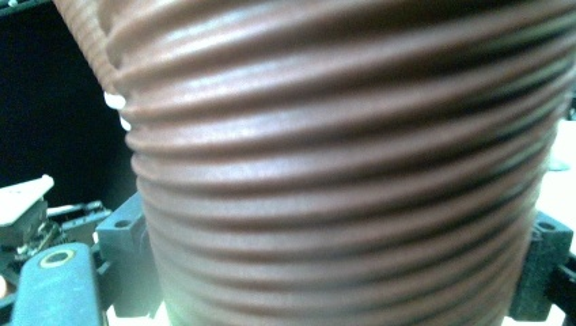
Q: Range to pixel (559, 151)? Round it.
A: 36 cm
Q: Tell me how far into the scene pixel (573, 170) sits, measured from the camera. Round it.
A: 34 cm
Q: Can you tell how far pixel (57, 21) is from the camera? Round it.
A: 98 cm
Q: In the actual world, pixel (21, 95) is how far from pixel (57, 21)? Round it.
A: 28 cm
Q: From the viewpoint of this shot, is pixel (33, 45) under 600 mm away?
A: no
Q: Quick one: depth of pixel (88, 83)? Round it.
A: 107 cm
